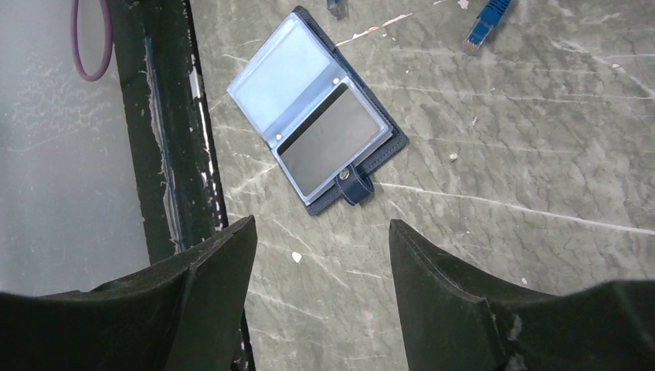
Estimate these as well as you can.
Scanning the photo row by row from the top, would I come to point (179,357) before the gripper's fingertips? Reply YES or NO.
NO.

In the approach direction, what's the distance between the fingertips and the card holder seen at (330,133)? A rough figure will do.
Approx. 13 centimetres.

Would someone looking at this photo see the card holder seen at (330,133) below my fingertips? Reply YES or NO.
NO.

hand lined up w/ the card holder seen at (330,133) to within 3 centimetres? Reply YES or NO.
NO

